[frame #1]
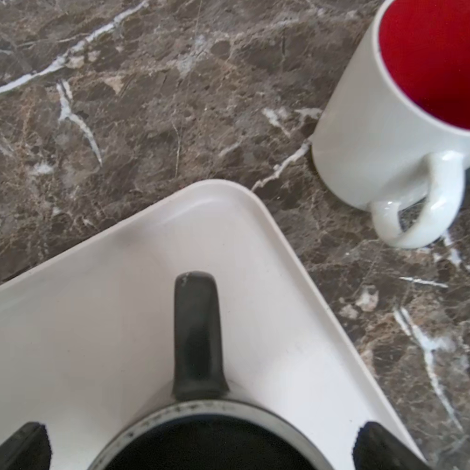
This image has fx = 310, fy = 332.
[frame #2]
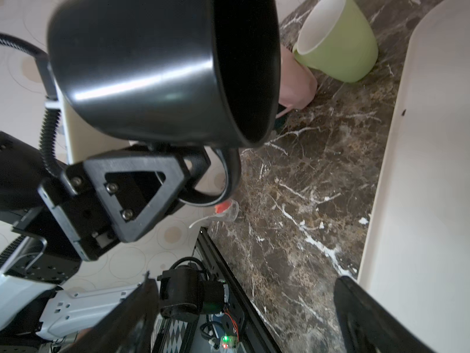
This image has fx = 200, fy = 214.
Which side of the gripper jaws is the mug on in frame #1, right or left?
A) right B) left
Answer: A) right
